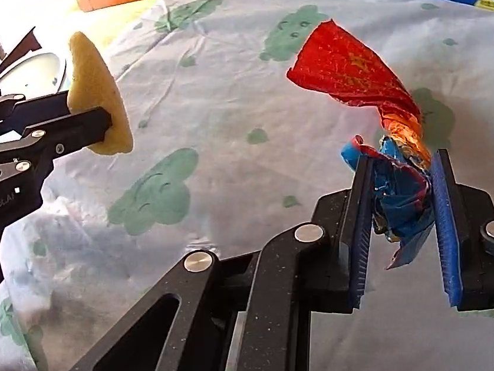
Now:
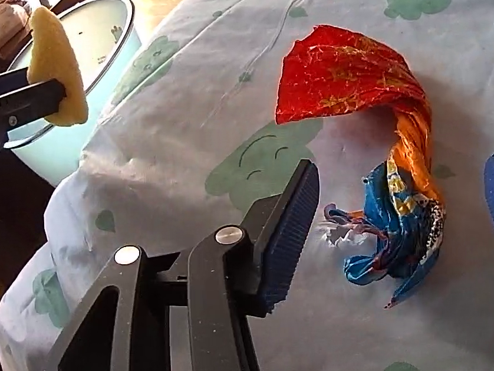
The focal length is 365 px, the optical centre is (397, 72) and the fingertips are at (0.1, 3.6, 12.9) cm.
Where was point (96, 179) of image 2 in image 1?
[33, 214]
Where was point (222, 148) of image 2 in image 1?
[123, 185]
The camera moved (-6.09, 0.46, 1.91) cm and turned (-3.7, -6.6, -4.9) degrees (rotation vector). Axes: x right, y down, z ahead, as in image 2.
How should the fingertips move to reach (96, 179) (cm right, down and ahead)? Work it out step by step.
In image 1: (33, 214)
Lens distortion: too large to triangulate
Estimated depth ~ 14.0 cm
Right of the camera ~ -16.2 cm
Down from the camera ~ 5.8 cm
From the fingertips = (right, down, depth) - fingertips = (-16.2, 5.8, 14.0) - (0.1, 3.6, 12.9) = (-16.3, 2.2, 1.1) cm
If I closed now, would that point be between the fingertips? no
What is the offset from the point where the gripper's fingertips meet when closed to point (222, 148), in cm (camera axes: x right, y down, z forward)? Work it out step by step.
In image 1: (123, 185)
Lens distortion: too large to triangulate
Estimated depth ~ 16.9 cm
Right of the camera ~ -9.0 cm
Down from the camera ~ 3.9 cm
From the fingertips = (right, down, depth) - fingertips = (-9.0, 3.9, 16.9) - (0.1, 3.6, 12.9) = (-9.1, 0.3, 4.0) cm
If I closed now, would that point be between the fingertips? no
